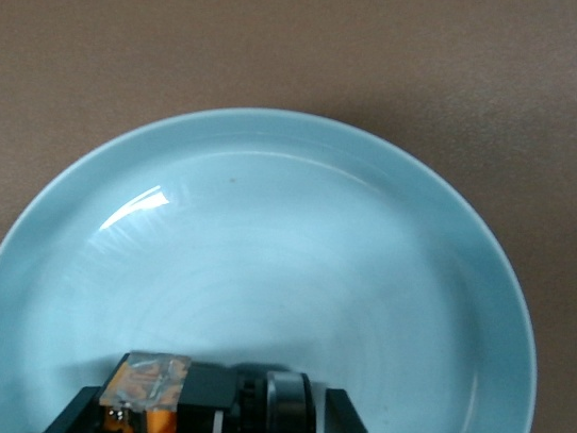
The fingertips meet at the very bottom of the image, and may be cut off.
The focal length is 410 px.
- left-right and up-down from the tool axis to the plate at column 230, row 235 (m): right 0.007, up 0.072
